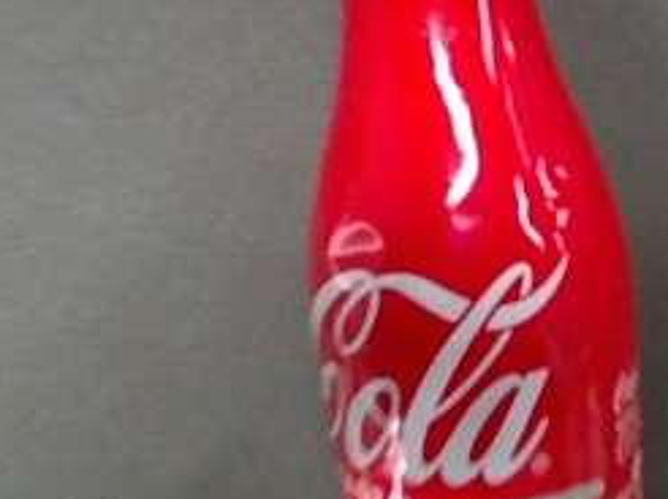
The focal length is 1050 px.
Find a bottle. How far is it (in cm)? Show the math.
Position in the image: (473, 391)
Edge pixels: (312, 299), (631, 276)
Size in pixels = sqrt((631 - 312)^2 + (299 - 276)^2) = 320 px
True size: about 4.4 cm
Depth = focal length * true size / size in pixels = 1050 * 4.4 / 320 = 14.4 cm
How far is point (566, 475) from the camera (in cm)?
13.7
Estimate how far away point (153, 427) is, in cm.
19.9
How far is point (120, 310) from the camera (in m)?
0.19
